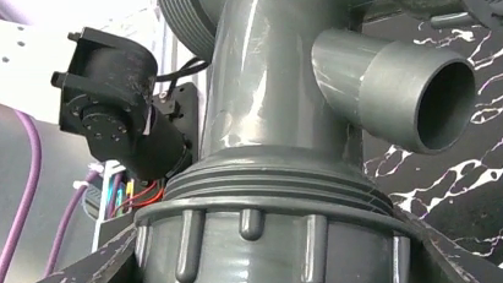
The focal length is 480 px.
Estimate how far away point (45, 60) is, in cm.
36.0
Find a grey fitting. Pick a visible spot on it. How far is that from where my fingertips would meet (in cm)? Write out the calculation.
Where the fingertips would meet: pixel (283, 217), depth ≈ 14.9 cm
Grey fitting: pixel (410, 93), depth ≈ 9.7 cm
Ahead = object depth - fingertip depth = 9.7 - 14.9 = -5.2 cm
Right of the fingertips ≈ 2.7 cm
Down from the fingertips ≈ -3.2 cm
Distance = sqrt(ahead^2 + right^2 + down^2) = sqrt((-5.2)^2 + 2.7^2 + (-3.2)^2) = 6.7 cm
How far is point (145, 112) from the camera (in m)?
0.39
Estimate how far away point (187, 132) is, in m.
0.50
